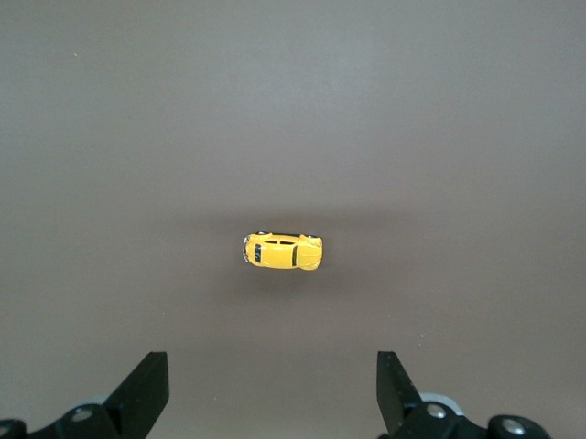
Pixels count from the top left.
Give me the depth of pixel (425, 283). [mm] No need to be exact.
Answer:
517 mm.
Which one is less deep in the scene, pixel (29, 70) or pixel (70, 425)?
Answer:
Pixel (70, 425).
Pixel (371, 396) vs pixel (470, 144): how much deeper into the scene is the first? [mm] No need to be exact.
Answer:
93 mm.
